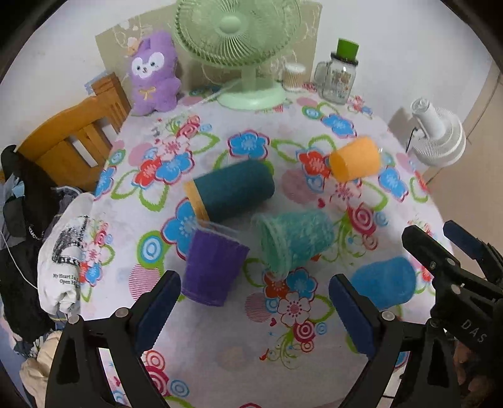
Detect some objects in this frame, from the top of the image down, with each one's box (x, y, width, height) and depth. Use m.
glass mason jar mug: [314, 53, 44, 52]; 0.357 m
cotton swab container: [283, 63, 23, 29]; 0.390 m
orange cup: [329, 137, 53, 46]; 0.255 m
teal plastic cup: [252, 209, 83, 71]; 0.185 m
purple plastic cup: [181, 224, 69, 82]; 0.183 m
blue cup: [350, 256, 66, 54]; 0.154 m

